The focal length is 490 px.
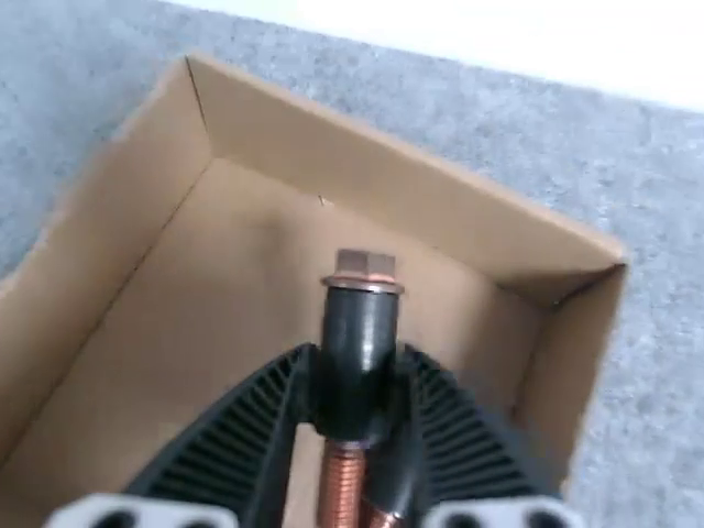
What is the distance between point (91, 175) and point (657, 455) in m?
0.219

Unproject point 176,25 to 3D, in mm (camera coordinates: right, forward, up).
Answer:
(-90, 238, 114)

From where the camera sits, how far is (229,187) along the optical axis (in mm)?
209

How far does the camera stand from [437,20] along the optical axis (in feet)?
0.735

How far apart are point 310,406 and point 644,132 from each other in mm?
217

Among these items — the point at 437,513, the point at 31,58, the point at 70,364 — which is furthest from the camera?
the point at 31,58

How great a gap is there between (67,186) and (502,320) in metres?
0.185

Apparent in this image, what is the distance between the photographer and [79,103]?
21.8cm

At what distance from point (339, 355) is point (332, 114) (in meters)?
0.084

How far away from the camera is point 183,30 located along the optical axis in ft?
0.778

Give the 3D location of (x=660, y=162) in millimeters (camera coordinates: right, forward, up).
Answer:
(141, 238, 49)

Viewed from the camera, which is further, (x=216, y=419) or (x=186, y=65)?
(x=186, y=65)

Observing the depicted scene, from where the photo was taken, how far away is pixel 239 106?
0.571 feet

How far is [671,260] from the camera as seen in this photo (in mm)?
219

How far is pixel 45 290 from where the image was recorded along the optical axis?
0.143 metres

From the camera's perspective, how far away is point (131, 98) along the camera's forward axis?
0.727ft

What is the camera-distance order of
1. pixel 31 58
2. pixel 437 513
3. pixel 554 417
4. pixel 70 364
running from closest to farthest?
pixel 437 513 < pixel 554 417 < pixel 70 364 < pixel 31 58

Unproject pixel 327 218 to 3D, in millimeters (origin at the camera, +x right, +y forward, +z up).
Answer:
(-16, 208, 19)

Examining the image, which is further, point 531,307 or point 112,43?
point 112,43

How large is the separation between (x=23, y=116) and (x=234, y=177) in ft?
0.312

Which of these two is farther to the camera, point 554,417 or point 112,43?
point 112,43

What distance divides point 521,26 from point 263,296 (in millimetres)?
162

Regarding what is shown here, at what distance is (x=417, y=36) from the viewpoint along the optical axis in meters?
0.235
